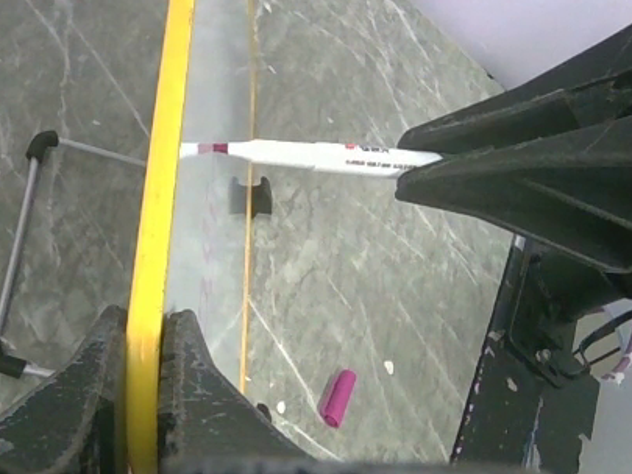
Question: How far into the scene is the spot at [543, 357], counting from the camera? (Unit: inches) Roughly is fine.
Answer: Approximately 24in.

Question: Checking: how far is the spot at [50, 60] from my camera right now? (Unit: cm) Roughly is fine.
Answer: Looks like 44cm.

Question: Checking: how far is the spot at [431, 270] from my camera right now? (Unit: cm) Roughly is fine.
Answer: Approximately 59cm.

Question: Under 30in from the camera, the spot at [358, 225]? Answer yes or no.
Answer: yes

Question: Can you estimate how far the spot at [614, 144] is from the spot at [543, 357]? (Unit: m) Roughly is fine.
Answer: Close to 0.44m.

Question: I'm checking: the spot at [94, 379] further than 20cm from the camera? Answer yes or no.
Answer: no

